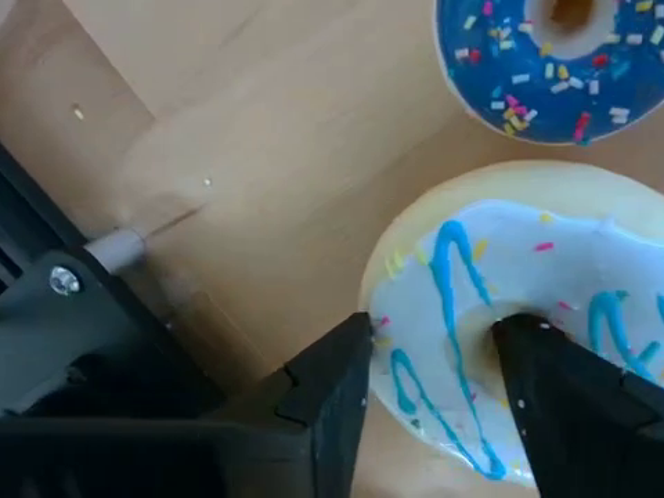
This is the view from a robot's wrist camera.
You're looking through the wrist camera. How would you move to aim straight at the white-iced donut located at (547, 237) in cm? Use a full sentence.
Depth aside, aligning with the white-iced donut located at (547, 237) needs a move of 2.4 cm right and 2.8 cm up.

distance from camera to the white-iced donut located at (547, 237) in cm? Use a full sentence.
The camera is separated from the white-iced donut located at (547, 237) by 9.1 cm.

